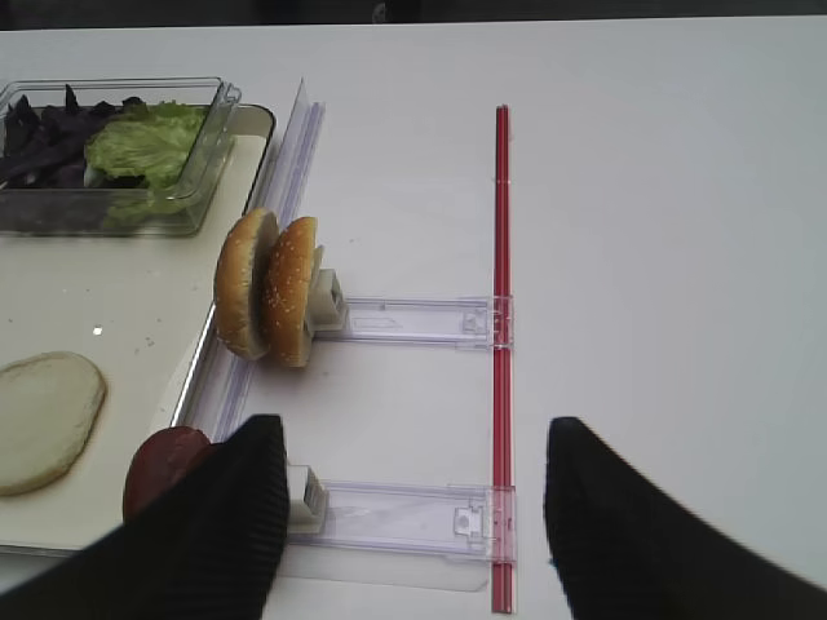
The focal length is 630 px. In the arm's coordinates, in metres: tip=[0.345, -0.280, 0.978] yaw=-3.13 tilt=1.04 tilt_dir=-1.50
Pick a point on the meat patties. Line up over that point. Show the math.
Meat patties: pixel (162, 469)
Where the gripper would land: below the image
Error right in the image ≈ -0.138 m
Error up in the image ≈ 0.064 m
Image right, in the arm's axes = (cos(yaw), sin(yaw)) = (cos(-3.13), sin(-3.13)) = (-1.000, -0.012)
Image up, in the arm's axes = (-sin(yaw), cos(yaw)) = (0.012, -1.000)
Move = error right × image right + error up × image up = -0.138 × (-1.000, -0.012) + 0.064 × (0.012, -1.000) = (0.139, -0.062) m
Target = tip + move = (0.345, -0.280) + (0.139, -0.062) = (0.484, -0.342) m
Length of the move = √(0.139² + (-0.062)²) = 0.152 m
Lined up before moving (within 0.02 m)? 0.152 ≥ 0.02, so no
